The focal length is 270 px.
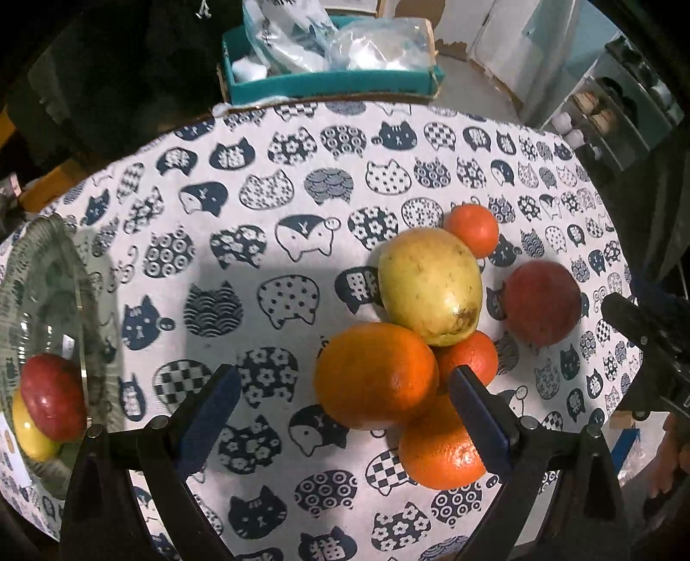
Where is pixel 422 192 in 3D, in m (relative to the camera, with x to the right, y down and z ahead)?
(0.070, -0.087, 0.216)

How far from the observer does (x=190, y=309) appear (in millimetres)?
145

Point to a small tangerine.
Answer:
(470, 358)

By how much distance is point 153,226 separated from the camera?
0.487 feet

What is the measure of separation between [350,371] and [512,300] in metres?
0.15

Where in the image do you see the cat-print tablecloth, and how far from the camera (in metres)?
[242, 268], 0.165 metres

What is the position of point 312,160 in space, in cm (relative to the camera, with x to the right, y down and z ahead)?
(-2.6, -10.7, 19.8)

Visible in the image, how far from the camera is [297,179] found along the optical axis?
0.19 meters

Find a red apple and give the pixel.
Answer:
(541, 302)

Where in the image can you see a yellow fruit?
(30, 434)

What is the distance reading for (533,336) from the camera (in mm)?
168

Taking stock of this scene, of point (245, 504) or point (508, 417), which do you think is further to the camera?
point (245, 504)

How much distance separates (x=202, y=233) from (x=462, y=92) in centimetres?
136.4

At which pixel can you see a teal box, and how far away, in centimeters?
(328, 82), 28.5 centimeters

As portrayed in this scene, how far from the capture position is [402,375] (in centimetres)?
11.4

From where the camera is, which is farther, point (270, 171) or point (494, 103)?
point (494, 103)

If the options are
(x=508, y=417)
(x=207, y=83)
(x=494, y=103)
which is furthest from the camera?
(x=494, y=103)

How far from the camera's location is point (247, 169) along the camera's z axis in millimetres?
186

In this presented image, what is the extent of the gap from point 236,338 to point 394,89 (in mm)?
415

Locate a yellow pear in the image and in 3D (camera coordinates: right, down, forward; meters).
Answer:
[429,285], at (0.043, -0.003, 0.127)

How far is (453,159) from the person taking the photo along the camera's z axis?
0.23m

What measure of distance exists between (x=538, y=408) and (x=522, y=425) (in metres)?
0.16

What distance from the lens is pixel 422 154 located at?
22.2cm
